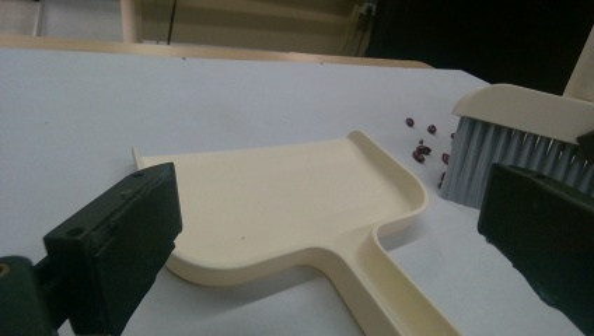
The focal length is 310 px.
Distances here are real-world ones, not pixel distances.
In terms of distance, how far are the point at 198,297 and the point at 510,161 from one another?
239 mm

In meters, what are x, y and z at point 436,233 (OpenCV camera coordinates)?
(0.093, 0.044, 0.203)

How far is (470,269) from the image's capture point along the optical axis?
0.602 ft

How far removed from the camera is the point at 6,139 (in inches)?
6.96

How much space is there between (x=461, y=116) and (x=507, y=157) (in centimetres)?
4.7

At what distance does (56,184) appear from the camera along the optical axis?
6.29 inches

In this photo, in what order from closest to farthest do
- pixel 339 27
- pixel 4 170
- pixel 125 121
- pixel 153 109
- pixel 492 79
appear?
1. pixel 4 170
2. pixel 125 121
3. pixel 153 109
4. pixel 492 79
5. pixel 339 27

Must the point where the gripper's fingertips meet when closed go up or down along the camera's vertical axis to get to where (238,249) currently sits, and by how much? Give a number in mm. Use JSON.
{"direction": "down", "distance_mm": 39}

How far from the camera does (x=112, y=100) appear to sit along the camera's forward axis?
23.8cm

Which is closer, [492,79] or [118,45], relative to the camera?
[118,45]

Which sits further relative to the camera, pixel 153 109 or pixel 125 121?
pixel 153 109

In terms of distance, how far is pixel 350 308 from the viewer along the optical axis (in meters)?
0.141

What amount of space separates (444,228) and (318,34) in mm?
1660

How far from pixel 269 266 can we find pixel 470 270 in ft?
0.413

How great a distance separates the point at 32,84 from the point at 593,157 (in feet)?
1.356

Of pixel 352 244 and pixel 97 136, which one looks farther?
pixel 97 136

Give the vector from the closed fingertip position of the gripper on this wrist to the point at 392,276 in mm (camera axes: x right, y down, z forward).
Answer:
(37, 51, 36)

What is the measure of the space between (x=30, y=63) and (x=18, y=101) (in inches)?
2.60

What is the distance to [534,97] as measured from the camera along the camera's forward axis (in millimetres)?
222

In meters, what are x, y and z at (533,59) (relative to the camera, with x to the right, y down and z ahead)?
(0.722, -0.333, 0.922)

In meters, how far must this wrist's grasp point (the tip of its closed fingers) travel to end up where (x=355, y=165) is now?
0.136

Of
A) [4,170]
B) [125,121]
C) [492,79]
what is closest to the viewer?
[4,170]

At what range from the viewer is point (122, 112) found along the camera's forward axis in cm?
22.7

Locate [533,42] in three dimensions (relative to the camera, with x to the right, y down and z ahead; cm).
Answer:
(72.6, -38.7, 92.8)

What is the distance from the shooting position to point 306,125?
282 millimetres

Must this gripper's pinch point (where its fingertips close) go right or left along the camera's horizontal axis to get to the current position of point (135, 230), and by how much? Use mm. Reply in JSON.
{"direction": "left", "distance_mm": 46}

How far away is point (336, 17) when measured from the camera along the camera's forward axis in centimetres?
166.8
